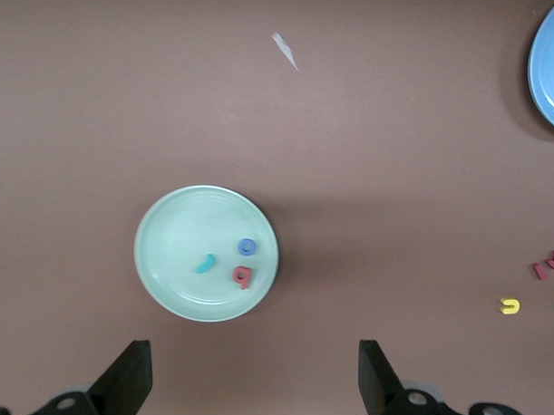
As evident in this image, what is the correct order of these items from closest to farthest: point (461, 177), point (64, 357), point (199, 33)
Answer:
point (199, 33) < point (461, 177) < point (64, 357)

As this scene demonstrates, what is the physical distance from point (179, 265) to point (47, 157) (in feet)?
0.775

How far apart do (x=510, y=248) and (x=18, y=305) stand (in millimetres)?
739

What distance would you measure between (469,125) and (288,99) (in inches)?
9.86

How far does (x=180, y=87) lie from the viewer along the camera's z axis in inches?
18.60

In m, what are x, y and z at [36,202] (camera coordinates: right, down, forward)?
(-0.342, -0.007, 0.498)

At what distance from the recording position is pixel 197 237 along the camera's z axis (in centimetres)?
50.1

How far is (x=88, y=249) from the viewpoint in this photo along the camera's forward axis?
50.9 centimetres

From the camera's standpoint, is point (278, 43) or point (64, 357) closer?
point (278, 43)

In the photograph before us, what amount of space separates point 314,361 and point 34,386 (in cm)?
44.4

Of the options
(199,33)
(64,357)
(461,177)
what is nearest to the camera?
(199,33)

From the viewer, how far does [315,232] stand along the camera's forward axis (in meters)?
0.506

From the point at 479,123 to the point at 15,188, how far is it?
653mm

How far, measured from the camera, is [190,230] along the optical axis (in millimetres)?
499

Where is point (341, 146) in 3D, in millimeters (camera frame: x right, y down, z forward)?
(89, -84, 485)

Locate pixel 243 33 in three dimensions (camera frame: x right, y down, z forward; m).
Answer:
(-0.044, -0.226, 0.461)

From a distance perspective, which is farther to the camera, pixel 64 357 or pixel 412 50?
pixel 64 357

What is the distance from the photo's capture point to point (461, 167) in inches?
19.31

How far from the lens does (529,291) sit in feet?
1.711

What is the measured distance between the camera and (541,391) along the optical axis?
54.9 centimetres

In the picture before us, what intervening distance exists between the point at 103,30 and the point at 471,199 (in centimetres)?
55.2

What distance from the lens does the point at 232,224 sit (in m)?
0.498
